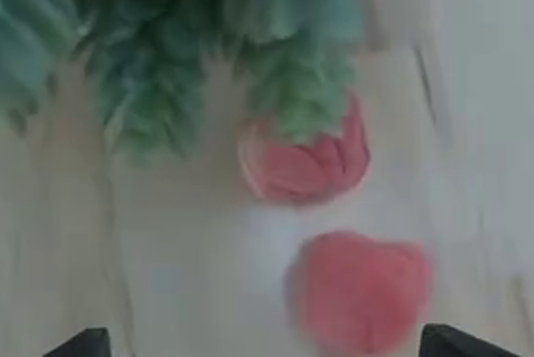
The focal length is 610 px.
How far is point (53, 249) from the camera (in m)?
0.150
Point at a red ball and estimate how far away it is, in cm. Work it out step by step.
Location: (363, 281)
Endpoints: (296, 283), (423, 307)
Span in pixels = √((423 − 296)² + (307 − 283)²) = 129 px
Real span ≈ 3.1 cm
Distance from the camera = focal length × real span ÷ span in pixels = 610 × 3.1 ÷ 129 = 14.7 cm
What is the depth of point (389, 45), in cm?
15.5
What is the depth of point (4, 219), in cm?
15.1
